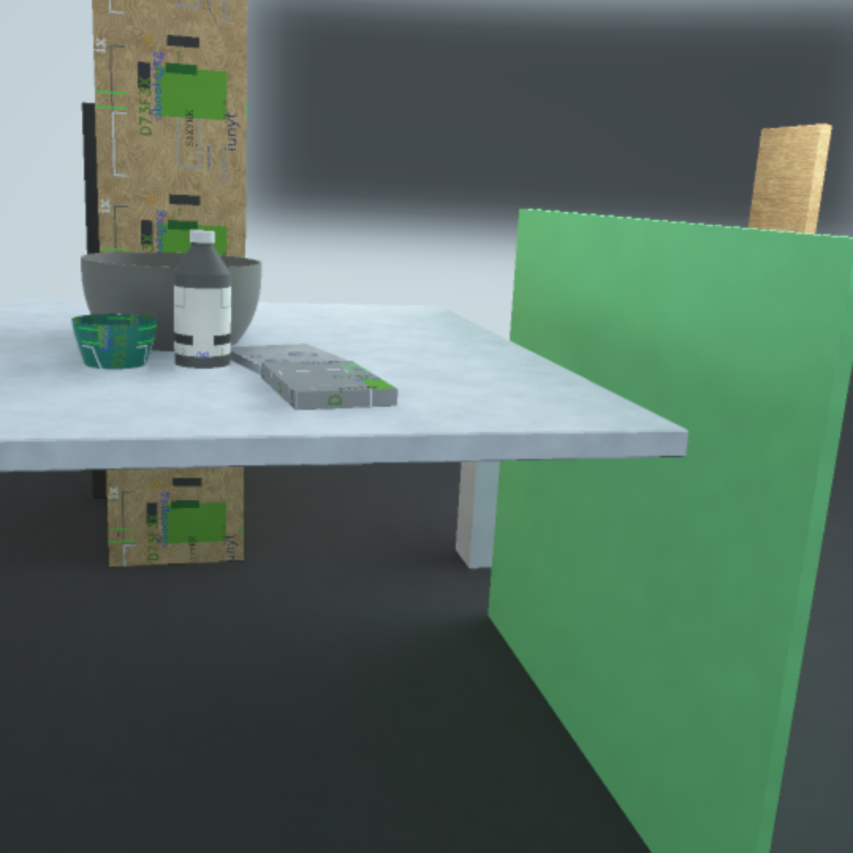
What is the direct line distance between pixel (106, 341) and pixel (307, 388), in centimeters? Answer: 28.4 cm
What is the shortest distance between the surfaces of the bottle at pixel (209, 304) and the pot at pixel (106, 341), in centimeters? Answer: 2.0 cm
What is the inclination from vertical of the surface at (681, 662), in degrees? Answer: 0 deg
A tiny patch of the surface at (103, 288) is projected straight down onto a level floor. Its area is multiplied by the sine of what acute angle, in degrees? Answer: 5 deg
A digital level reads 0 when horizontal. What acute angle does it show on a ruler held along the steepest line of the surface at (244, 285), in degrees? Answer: 86 deg
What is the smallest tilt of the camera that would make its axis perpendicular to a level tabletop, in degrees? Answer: 75 deg
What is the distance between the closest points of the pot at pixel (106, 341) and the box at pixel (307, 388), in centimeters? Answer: 14.7 cm
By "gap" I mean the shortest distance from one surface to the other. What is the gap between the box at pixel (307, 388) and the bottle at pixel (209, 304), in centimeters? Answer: 8.0 cm
